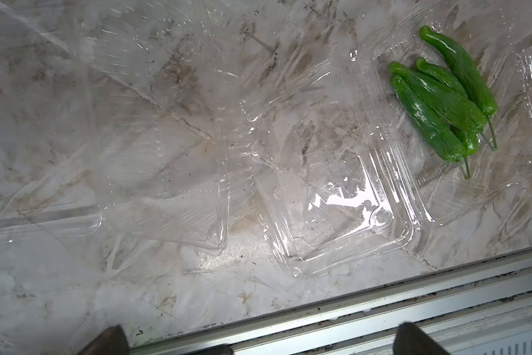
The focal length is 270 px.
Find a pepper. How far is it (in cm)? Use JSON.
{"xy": [431, 126], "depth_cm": 26.7}
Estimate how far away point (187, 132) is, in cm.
26.4
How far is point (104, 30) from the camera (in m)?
0.243
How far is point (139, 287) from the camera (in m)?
0.281
